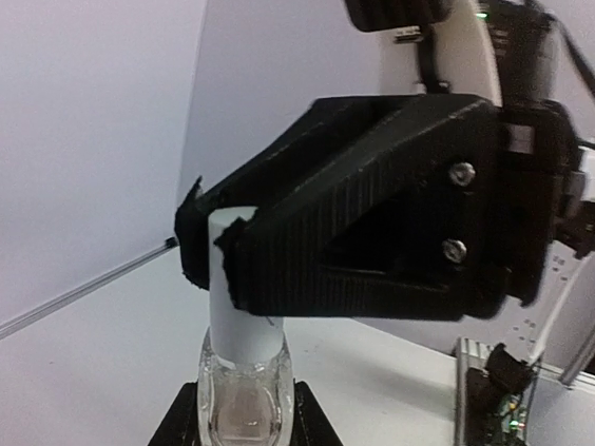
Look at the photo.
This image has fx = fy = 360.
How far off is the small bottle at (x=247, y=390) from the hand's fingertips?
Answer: 2.2 centimeters
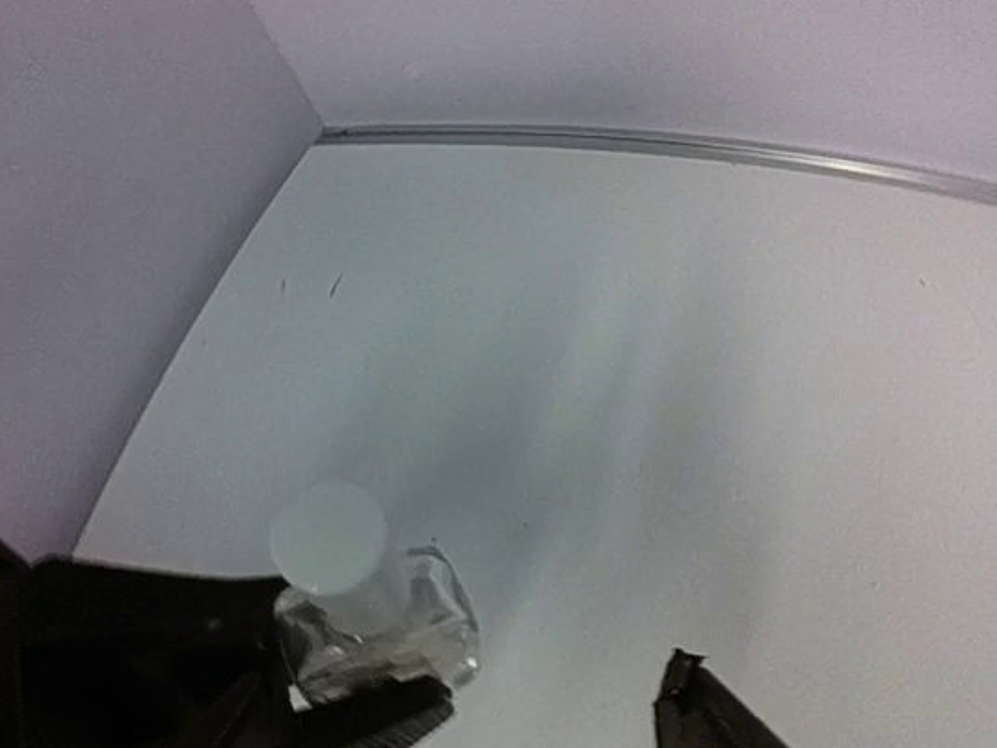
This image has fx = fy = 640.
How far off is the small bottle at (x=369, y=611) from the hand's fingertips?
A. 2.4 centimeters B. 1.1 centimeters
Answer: A. 2.4 centimeters
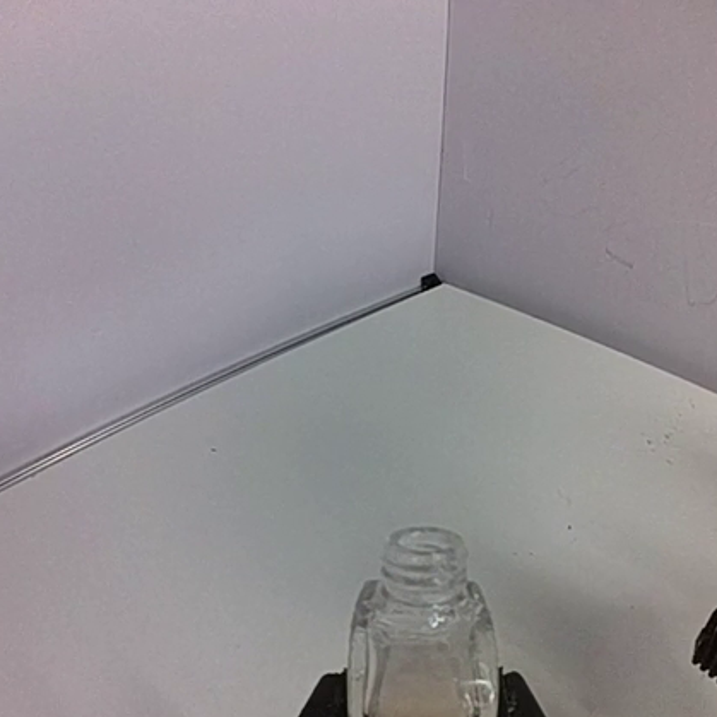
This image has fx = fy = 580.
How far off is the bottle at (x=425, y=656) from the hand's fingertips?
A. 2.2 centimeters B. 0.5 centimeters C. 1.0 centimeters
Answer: A. 2.2 centimeters
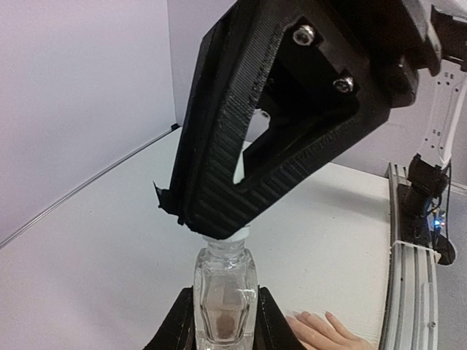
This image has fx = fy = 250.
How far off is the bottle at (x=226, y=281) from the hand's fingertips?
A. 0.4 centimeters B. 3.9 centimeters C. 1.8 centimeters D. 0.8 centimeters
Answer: C. 1.8 centimeters
